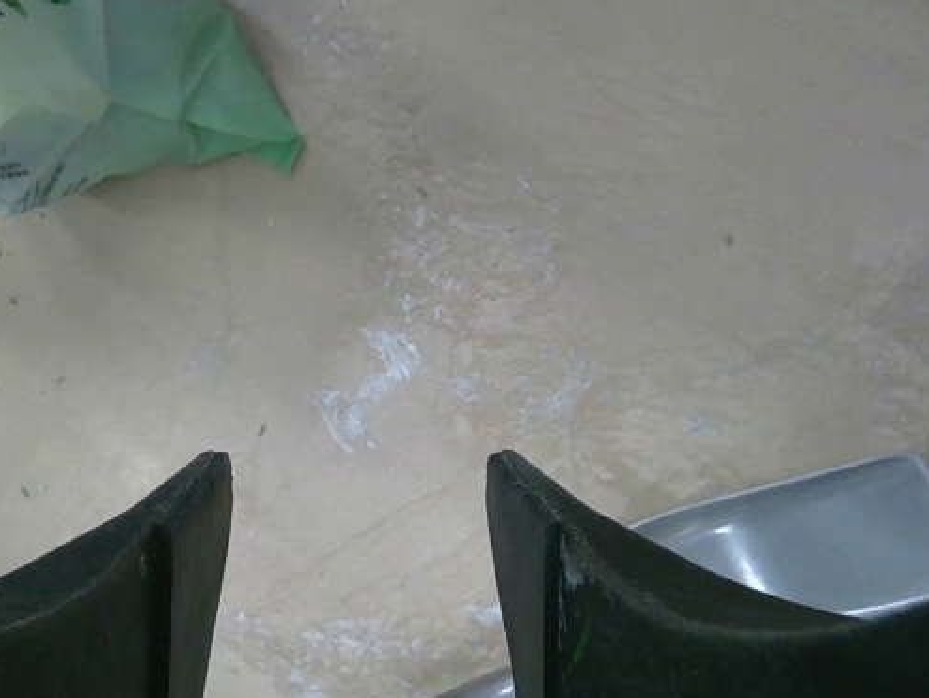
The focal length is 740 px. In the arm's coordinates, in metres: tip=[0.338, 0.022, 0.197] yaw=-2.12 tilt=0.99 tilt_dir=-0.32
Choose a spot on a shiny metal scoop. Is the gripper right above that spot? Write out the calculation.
Shiny metal scoop: pixel (850, 540)
Spot straight below the gripper: (501, 447)
Error right in the picture: about 0.134 m
Error up in the picture: about -0.037 m
Picture right, in the arm's axes = (cos(yaw), sin(yaw)) = (cos(-2.12), sin(-2.12)) = (-0.522, -0.853)
Picture up, in the arm's axes = (-sin(yaw), cos(yaw)) = (0.853, -0.522)
Move = error right * picture right + error up * picture up = 0.134 * (-0.522, -0.853) + (-0.037) * (0.853, -0.522) = (-0.102, -0.095) m
Target = tip + move = (0.338, 0.022) + (-0.102, -0.095) = (0.236, -0.073) m
Length of the move = sqrt((-0.102)^2 + (-0.095)^2) = 0.139 m
Lined up (within 0.02 m)? 0.139 >= 0.02, so no
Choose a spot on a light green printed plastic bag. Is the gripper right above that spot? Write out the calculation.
Light green printed plastic bag: pixel (98, 64)
Spot straight below the gripper: (501, 447)
Error right in the picture: about -0.138 m
Error up in the picture: about 0.151 m
Picture right, in the arm's axes = (cos(yaw), sin(yaw)) = (cos(-2.12), sin(-2.12)) = (-0.522, -0.853)
Picture up, in the arm's axes = (-sin(yaw), cos(yaw)) = (0.853, -0.522)
Move = error right * picture right + error up * picture up = -0.138 * (-0.522, -0.853) + 0.151 * (0.853, -0.522) = (0.201, 0.039) m
Target = tip + move = (0.338, 0.022) + (0.201, 0.039) = (0.539, 0.061) m
Length of the move = sqrt(0.201^2 + 0.039^2) = 0.205 m
Lined up (within 0.02 m)? 0.205 >= 0.02, so no
